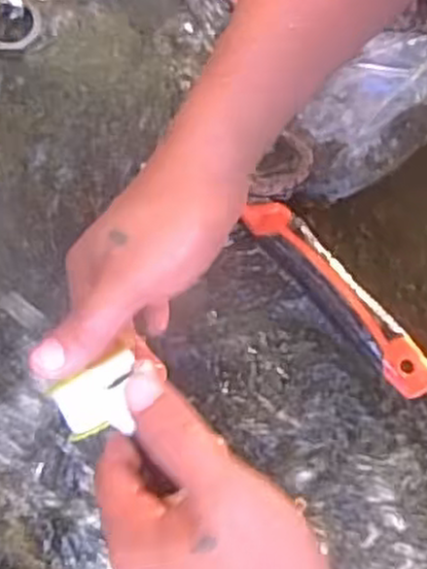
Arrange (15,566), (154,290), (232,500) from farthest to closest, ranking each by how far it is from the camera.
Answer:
(15,566)
(154,290)
(232,500)

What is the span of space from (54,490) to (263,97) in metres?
0.323

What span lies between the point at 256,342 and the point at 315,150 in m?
0.148

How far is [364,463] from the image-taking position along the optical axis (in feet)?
1.774

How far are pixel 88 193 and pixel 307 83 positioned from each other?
0.814 ft

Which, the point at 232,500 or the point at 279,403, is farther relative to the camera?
the point at 279,403

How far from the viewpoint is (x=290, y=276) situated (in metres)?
0.557

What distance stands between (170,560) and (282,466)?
23.6cm

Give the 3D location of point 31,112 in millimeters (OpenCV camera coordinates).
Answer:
(-139, -132, 566)

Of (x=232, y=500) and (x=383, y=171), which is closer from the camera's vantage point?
(x=232, y=500)

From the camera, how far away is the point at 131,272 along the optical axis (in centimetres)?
33.8

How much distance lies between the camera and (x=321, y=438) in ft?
1.774

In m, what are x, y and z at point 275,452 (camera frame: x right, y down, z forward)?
(0.042, 0.114, 0.540)

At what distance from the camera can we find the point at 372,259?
0.563 metres

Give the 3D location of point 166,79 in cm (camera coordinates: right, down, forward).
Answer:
(-3.5, -15.7, 56.6)

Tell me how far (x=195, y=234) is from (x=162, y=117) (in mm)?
248

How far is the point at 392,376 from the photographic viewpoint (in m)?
0.537

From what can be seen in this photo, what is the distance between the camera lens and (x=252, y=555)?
30.1 centimetres

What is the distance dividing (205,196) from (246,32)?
76mm

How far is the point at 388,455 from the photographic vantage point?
0.543 m

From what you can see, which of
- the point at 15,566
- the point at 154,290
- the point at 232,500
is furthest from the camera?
the point at 15,566

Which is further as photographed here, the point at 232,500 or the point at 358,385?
the point at 358,385

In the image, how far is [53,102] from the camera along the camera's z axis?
568 millimetres
